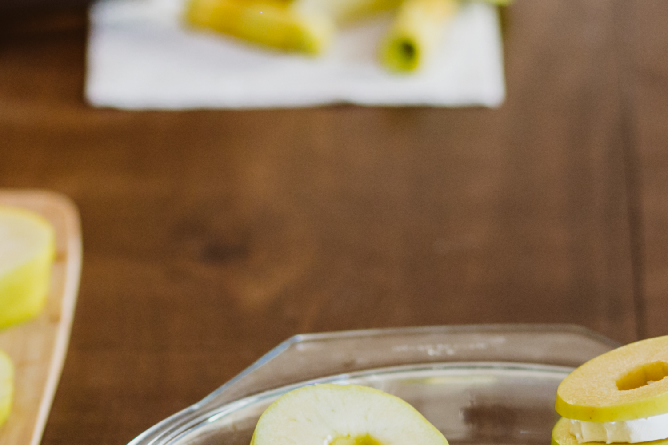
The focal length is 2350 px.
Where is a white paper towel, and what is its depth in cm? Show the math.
Position in the image: (262, 74)
Opposite edges: (88, 49), (503, 71)
Size in pixels = sqrt((503 - 88)**2 + (71 - 49)**2) = 416 px
True size ~ 21.1 cm
Distance = focal length * true size / size in pixels = 2350 * 21.1 / 416 = 119.2 cm
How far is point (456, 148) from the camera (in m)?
1.112
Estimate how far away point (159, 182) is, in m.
1.100
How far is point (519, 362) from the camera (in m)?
0.885
